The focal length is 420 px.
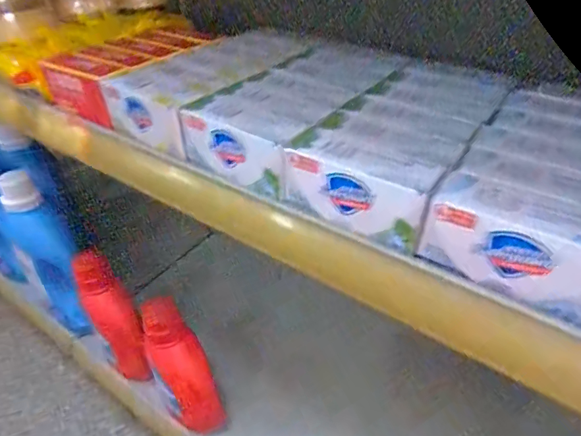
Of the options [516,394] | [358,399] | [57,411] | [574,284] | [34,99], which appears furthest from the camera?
[57,411]

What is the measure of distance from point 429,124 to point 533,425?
46.7 centimetres

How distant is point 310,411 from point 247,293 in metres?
0.21

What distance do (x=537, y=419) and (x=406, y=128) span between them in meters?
0.47

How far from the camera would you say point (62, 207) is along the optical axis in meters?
0.70

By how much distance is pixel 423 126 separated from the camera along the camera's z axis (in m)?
0.31

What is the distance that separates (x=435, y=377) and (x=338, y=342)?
14.9 cm

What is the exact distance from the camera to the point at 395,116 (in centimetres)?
31.5

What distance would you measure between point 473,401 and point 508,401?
4.5 cm

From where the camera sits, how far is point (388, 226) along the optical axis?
259 millimetres

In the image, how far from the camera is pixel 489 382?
584mm

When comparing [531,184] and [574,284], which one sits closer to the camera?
[574,284]

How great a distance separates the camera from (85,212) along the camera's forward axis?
710 millimetres

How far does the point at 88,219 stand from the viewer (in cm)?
71.6

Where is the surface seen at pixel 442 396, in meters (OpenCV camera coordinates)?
(0.220, 0.257, 0.602)

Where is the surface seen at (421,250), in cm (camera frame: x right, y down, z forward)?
(7.9, 2.0, 25.3)

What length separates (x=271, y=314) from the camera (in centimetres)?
70.4

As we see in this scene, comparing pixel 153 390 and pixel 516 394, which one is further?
pixel 153 390

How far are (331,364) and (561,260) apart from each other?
507 mm

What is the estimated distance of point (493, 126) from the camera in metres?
0.30

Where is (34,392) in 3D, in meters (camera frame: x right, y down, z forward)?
(-0.528, 0.359, 0.861)

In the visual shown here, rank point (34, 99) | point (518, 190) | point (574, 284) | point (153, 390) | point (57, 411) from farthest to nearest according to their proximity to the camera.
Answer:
point (57, 411) > point (153, 390) > point (34, 99) > point (518, 190) > point (574, 284)

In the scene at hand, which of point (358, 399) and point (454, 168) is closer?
point (454, 168)
